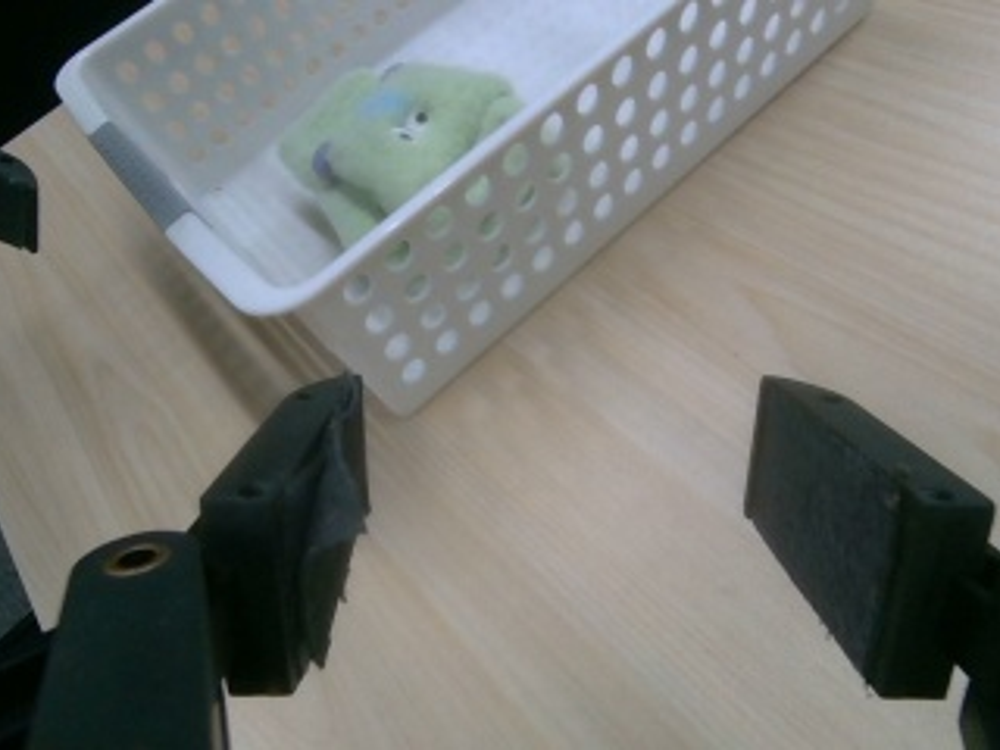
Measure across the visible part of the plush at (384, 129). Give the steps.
True span ~ 7.7 cm
Opposite edges: (312, 189), (460, 68)
Span in the image = sqrt((460 - 312)**2 + (189 - 68)**2) = 191 px
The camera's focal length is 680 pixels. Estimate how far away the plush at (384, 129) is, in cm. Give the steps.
Depth = focal length * true span / span in the image = 680 * 7.7 / 191 = 27.4 cm
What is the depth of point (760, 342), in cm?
22.3
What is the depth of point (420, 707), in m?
0.19
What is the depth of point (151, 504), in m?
0.26
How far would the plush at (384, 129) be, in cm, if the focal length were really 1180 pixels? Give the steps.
Depth = focal length * true span / span in the image = 1180 * 7.7 / 191 = 47.6 cm
